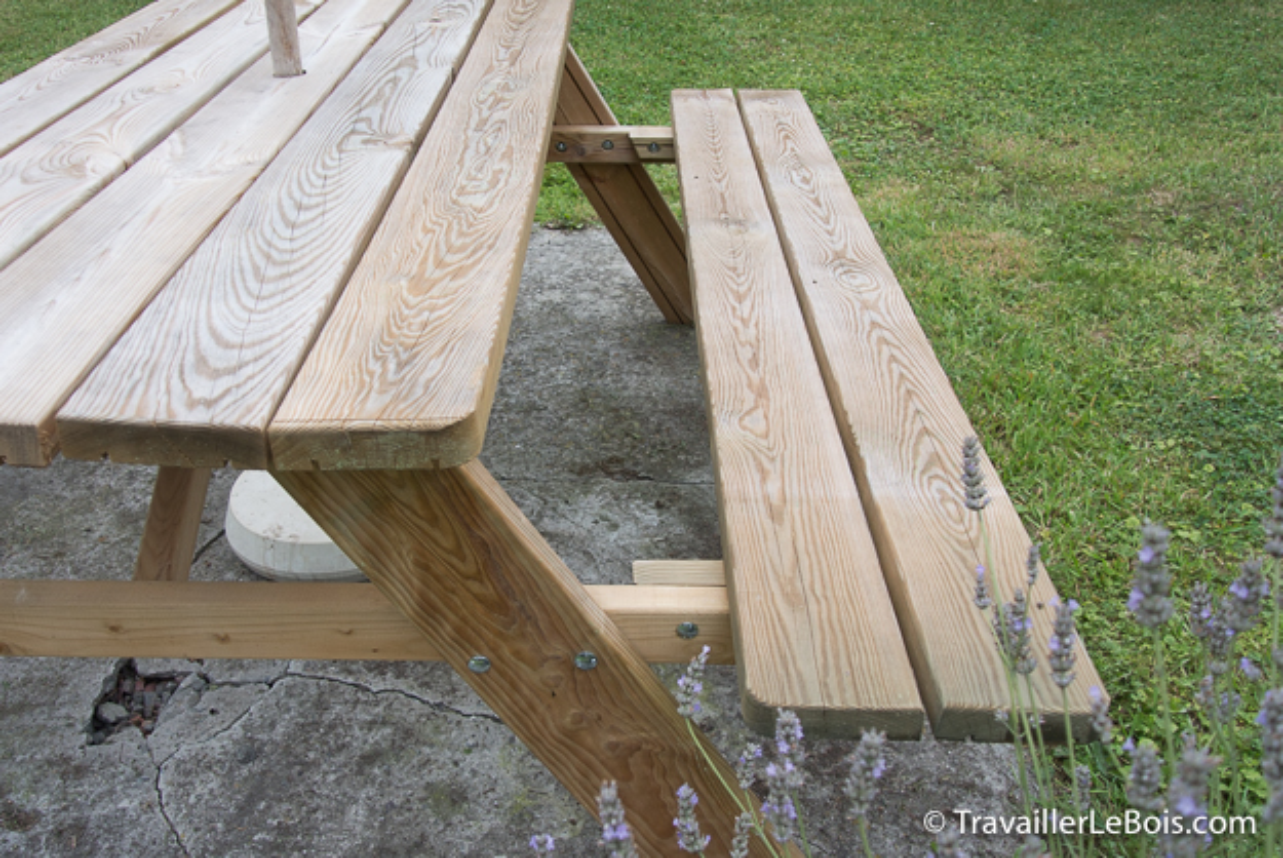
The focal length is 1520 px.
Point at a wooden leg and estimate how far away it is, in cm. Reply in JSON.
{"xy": [629, 202], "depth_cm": 332.5}
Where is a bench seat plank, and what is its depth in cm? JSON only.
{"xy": [779, 460], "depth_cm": 175.8}
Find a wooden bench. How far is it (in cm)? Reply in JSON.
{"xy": [834, 448], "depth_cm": 178.2}
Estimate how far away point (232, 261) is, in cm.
168.9
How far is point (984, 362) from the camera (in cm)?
330.0
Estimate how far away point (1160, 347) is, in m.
3.374
